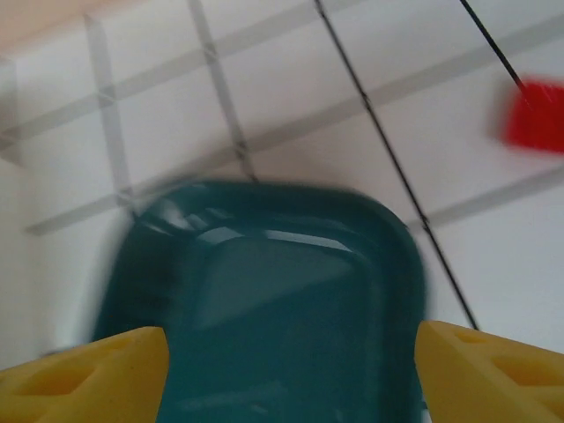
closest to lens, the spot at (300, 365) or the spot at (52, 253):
spot at (300, 365)
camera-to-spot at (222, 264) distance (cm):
23.6
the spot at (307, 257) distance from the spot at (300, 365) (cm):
6.6
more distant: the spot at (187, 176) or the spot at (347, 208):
spot at (187, 176)
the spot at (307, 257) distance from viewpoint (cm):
22.8
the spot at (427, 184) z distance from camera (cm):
23.0
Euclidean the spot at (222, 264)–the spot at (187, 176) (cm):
7.6
